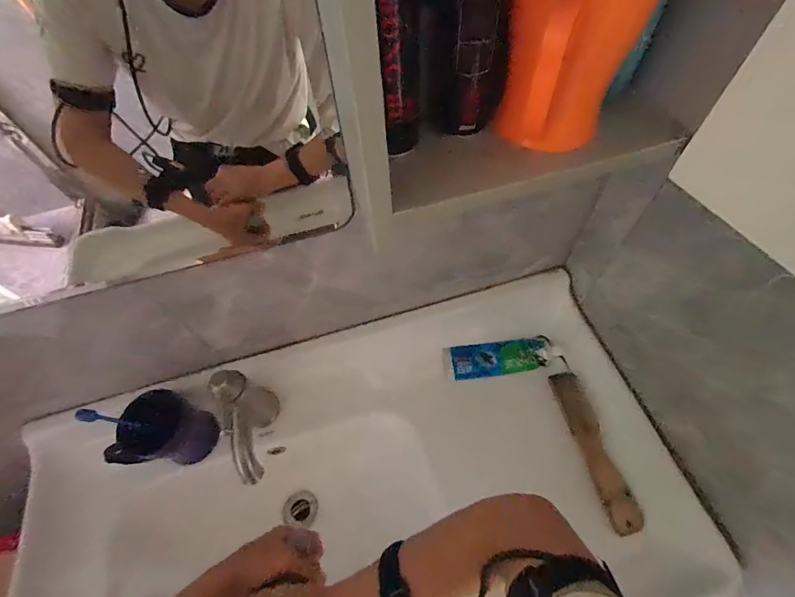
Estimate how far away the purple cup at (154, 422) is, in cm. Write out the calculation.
Endpoints: (115, 427), (220, 427)
Actual span ≈ 15.7 cm
Span in pixels = 220 − 115 = 105 px
Focal length ≈ 390 px
Distance from the camera = focal length × actual span ÷ span in pixels = 390 × 15.7 ÷ 105 = 58.3 cm
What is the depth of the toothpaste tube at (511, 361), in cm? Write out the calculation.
Endpoints: (447, 366), (560, 352)
Actual span ≈ 19.4 cm
Span in pixels = √((560 − 447)² + (366 − 352)²) = 114 px
Distance from the camera = focal length × actual span ÷ span in pixels = 390 × 19.4 ÷ 114 = 66.4 cm
